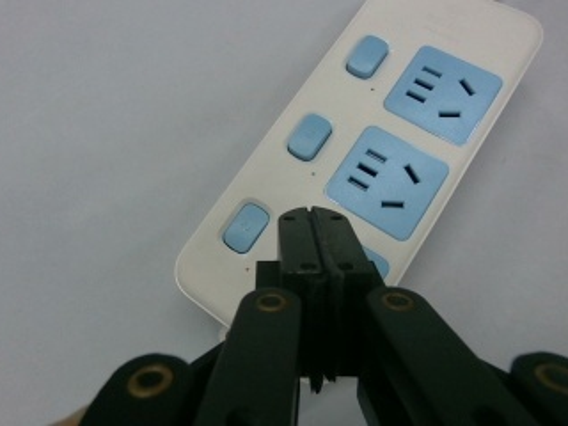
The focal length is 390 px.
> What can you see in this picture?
A white power strip with blue switches and blue socket panels lies on a plain pale surface, with my gripper in front of it.
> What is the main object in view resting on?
It is resting on a plain, light grey surface.
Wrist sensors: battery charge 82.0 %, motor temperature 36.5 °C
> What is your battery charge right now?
My battery charge is 82.0 %.
> How far does the camera sit from the spot at (402,29)?
Its depth is about 16 cm.
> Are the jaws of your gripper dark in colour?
Yes, my gripper's jaws are dark.
> What's the camera's distance to the power strip near (364,141)?
About 15 cm from the camera.
> For this image, is the camera closer to the spot at (153,261) or not, when compared with the spot at (18,84)?
yes
